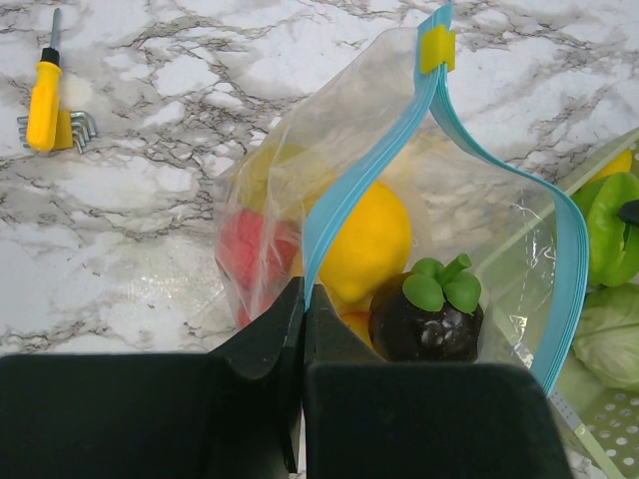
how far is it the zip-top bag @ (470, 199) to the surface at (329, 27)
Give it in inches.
9.1
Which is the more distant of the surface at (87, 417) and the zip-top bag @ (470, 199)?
zip-top bag @ (470, 199)
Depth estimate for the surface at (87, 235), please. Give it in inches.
13.2
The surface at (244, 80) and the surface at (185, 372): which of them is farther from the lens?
surface at (244, 80)
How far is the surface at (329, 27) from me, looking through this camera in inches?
16.0
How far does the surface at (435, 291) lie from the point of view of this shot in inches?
8.0
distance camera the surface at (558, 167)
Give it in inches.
16.8
